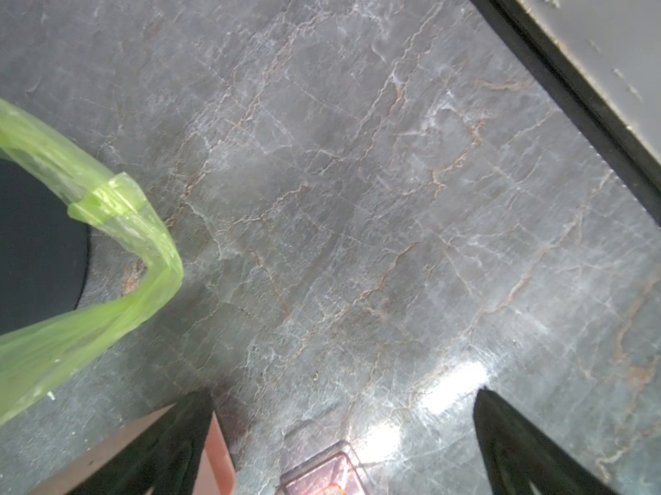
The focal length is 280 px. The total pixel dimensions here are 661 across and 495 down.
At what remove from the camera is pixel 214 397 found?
0.556ft

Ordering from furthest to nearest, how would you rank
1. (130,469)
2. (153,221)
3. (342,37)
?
(342,37) > (153,221) > (130,469)

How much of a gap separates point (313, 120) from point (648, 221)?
18.4 cm

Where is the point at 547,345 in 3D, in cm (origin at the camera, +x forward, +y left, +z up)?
(14.0, -11.5, -4.8)

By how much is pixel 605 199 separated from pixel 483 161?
0.064 meters

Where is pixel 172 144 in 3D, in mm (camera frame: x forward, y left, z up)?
(176, 97, 60)

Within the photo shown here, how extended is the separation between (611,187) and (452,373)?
4.87 inches

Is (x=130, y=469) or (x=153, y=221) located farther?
(x=153, y=221)

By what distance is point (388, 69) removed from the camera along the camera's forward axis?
15.6 cm

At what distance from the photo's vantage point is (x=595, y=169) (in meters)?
0.139

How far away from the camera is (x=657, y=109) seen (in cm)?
13.9

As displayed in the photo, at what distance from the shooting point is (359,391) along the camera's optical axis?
15.6cm

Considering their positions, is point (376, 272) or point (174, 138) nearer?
point (376, 272)

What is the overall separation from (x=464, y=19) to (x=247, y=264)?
0.588ft

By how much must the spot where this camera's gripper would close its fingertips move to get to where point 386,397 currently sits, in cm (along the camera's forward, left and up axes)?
(5.8, -2.6, -2.8)

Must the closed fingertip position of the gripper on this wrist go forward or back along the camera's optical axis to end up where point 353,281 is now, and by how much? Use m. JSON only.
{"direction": "forward", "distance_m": 0.062}

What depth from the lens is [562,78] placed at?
0.147 metres

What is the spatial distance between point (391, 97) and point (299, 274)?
0.355 ft

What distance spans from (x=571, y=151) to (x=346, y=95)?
0.412 feet

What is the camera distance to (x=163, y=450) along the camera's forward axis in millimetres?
75

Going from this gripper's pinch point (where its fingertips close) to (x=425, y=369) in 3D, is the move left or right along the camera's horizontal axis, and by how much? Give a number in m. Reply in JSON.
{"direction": "right", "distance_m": 0.047}

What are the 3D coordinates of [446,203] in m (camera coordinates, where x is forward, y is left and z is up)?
(0.150, -0.065, 0.023)

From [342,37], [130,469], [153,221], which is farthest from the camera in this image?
[342,37]

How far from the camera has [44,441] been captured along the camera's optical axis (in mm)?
187

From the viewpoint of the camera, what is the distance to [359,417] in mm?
156

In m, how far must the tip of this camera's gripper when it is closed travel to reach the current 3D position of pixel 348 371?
0.064
